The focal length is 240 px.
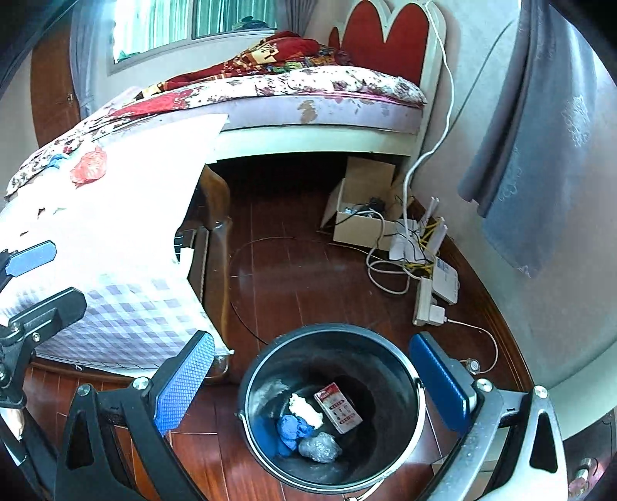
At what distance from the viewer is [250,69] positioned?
102.9cm

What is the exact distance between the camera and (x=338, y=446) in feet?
1.142

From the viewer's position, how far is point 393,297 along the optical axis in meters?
0.660

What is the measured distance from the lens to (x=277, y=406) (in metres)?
0.417

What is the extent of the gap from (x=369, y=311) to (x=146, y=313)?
546 millimetres

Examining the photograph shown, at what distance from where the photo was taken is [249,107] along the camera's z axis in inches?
21.92

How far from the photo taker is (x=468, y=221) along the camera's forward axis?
64.6cm

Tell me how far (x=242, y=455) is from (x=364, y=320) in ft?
1.485

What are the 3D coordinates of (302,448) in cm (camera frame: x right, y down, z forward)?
(-1.6, 34.6, 35.2)

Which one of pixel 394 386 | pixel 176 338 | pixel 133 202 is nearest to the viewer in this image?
pixel 133 202

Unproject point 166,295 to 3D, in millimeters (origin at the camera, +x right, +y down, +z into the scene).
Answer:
(-132, 28, 189)

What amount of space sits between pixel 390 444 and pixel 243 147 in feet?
2.675

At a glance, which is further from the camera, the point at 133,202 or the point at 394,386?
the point at 394,386

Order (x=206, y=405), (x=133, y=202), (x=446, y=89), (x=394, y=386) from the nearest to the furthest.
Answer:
(x=133, y=202), (x=394, y=386), (x=206, y=405), (x=446, y=89)

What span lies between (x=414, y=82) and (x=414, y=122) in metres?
0.185

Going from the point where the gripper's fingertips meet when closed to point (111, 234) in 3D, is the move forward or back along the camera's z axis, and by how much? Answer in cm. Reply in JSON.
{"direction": "forward", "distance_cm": 2.6}

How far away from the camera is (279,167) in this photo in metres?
1.069

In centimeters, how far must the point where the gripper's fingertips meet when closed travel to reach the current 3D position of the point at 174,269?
12.3

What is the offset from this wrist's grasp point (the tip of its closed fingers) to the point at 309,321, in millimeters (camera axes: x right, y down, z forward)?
(-5, 107, 473)

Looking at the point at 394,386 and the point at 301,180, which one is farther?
the point at 301,180

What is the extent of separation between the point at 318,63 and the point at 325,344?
1423mm

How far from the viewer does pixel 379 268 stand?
2.390 ft

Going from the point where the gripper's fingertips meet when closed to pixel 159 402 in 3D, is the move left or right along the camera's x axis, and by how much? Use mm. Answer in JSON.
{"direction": "left", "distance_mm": 51}

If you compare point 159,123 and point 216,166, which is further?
point 216,166

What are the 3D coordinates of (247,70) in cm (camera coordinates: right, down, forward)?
(-37.8, -116.9, 102.9)

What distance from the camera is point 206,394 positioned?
17.54 inches

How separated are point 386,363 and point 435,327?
0.357 metres
